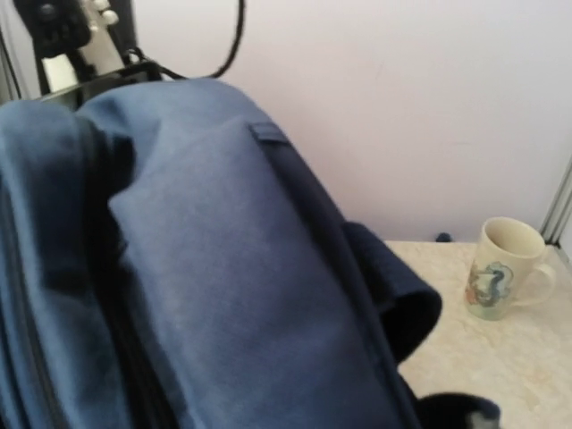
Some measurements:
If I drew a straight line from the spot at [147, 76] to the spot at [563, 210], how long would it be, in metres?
about 0.842 metres
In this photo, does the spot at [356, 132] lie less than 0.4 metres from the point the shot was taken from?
no
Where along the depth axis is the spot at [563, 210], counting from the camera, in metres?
about 0.819 metres
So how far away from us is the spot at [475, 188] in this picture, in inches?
about 32.2 inches
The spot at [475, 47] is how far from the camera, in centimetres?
about 66.1 centimetres
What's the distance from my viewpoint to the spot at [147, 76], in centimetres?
about 29.0 centimetres
